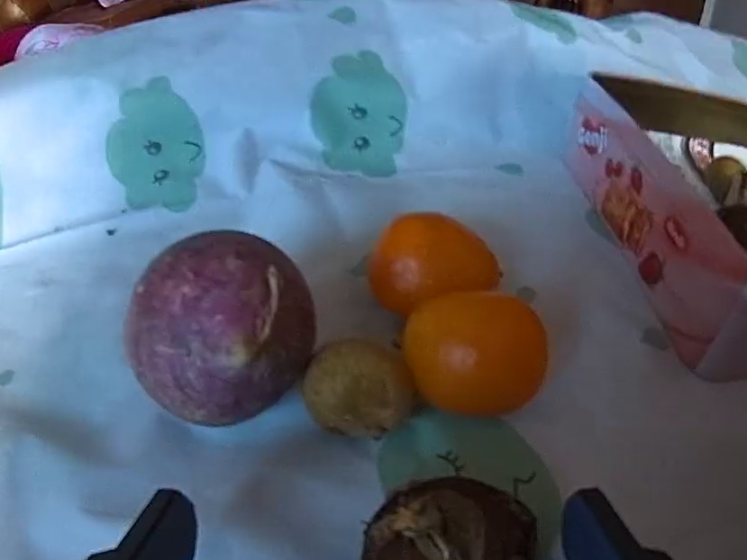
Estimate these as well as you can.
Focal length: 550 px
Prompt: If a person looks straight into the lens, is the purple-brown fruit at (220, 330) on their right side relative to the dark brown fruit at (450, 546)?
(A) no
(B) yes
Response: B

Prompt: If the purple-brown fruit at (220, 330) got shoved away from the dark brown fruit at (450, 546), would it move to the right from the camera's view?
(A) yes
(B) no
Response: B

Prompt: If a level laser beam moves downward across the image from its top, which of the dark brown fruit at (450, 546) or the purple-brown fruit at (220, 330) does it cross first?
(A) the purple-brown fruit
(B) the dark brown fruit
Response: A

